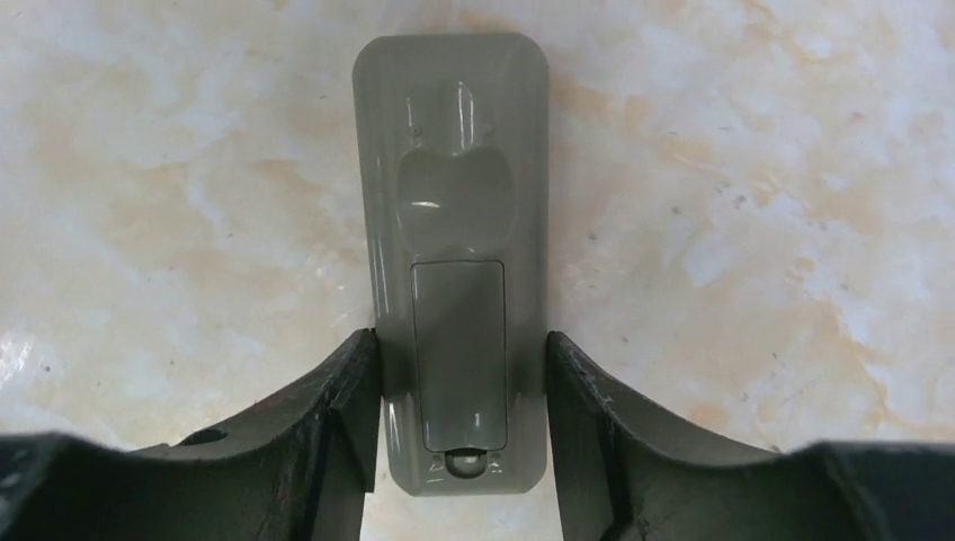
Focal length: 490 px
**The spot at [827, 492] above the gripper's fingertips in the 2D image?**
no

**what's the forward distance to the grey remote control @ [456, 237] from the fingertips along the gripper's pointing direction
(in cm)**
0.6 cm

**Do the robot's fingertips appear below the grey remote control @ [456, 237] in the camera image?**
yes

